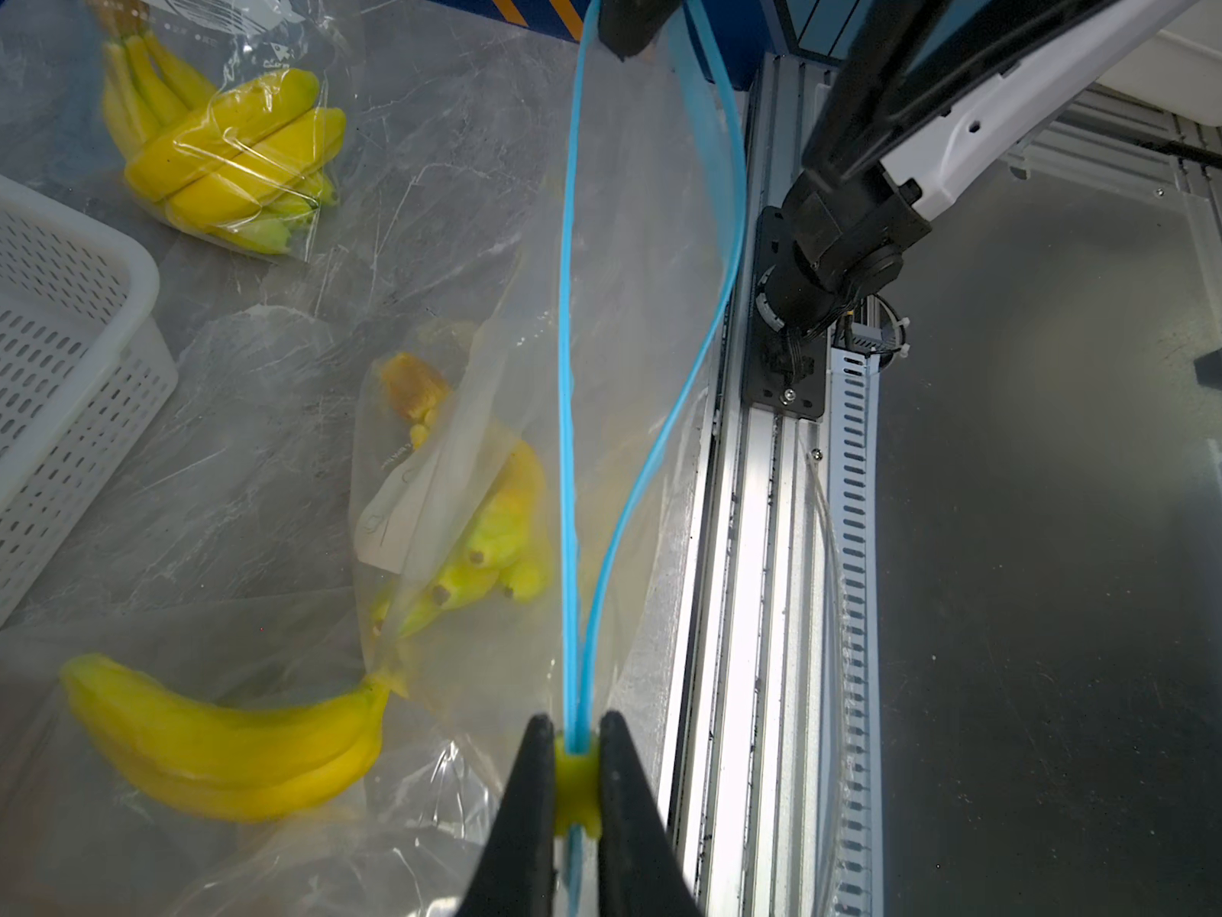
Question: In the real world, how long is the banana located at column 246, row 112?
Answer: 146 millimeters

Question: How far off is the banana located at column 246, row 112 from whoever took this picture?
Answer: 359 millimeters

